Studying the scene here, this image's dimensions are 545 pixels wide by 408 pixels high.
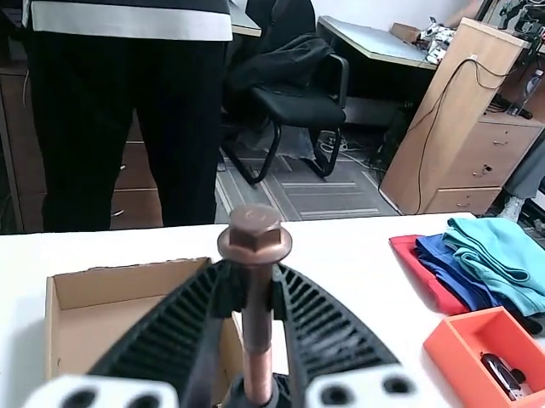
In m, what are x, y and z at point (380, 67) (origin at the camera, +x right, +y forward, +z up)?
(0.681, 2.443, 0.862)

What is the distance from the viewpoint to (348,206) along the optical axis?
208.5cm

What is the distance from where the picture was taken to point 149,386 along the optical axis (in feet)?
0.239

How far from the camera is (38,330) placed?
1.217ft

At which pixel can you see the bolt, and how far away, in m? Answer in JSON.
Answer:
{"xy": [255, 240], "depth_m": 0.115}

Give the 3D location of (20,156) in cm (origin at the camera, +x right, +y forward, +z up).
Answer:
(-75.4, 115.4, 14.0)

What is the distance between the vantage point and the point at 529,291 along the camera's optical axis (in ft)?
1.576

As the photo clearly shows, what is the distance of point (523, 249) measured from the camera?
1.831 feet

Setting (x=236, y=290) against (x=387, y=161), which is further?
(x=387, y=161)

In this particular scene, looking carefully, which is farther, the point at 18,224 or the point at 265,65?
the point at 265,65

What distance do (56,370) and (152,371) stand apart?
1.016ft

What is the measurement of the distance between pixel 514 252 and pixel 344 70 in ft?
5.605

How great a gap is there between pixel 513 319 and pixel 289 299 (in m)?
0.455

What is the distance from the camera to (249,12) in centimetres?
205.7

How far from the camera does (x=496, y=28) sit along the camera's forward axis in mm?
1565

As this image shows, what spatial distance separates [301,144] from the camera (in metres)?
2.402

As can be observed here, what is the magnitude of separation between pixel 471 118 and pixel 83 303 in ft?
5.722

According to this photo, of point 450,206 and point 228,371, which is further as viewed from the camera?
point 450,206
